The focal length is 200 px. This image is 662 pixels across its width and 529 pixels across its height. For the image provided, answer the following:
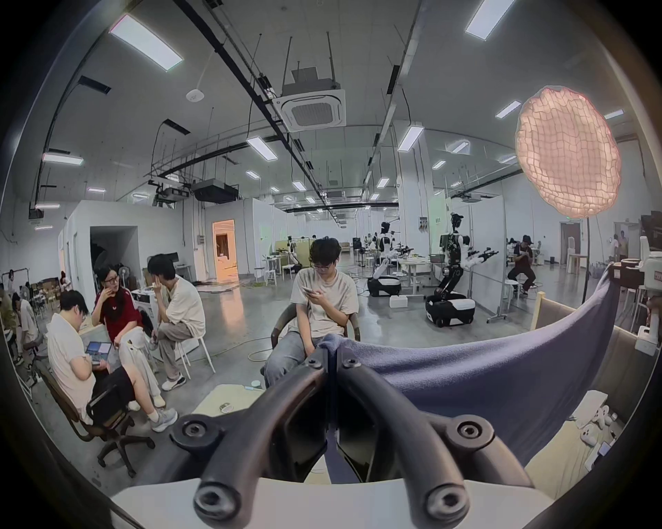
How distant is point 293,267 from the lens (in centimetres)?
731.4

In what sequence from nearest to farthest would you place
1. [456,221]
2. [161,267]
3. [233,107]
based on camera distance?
[161,267] → [456,221] → [233,107]

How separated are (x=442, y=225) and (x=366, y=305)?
2.217 metres

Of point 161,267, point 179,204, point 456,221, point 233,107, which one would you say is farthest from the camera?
point 179,204

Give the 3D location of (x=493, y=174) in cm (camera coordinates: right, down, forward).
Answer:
(657.2, -367.5, 558.2)

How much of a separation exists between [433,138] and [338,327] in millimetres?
7169

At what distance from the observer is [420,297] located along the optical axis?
11.975ft

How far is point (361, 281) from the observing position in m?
5.188

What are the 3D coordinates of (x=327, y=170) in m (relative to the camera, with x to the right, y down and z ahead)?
(-0.183, -3.838, 7.389)

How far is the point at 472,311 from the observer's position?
221.2 centimetres

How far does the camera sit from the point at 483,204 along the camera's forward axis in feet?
7.903

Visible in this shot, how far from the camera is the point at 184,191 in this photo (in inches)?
215.91

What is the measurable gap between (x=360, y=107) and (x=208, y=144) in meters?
4.697

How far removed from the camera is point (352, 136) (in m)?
5.629

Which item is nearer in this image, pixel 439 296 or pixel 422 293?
pixel 439 296

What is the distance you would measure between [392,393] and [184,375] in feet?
7.635

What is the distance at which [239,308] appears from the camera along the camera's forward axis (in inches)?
145.79

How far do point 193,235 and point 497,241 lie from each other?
8.363 metres

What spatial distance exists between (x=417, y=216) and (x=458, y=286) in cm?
273.2

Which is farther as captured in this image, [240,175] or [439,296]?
[240,175]

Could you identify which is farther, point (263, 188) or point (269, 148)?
point (263, 188)

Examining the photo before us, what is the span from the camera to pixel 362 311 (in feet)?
10.878

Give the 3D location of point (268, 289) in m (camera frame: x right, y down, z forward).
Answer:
(-1.702, 0.675, 5.109)
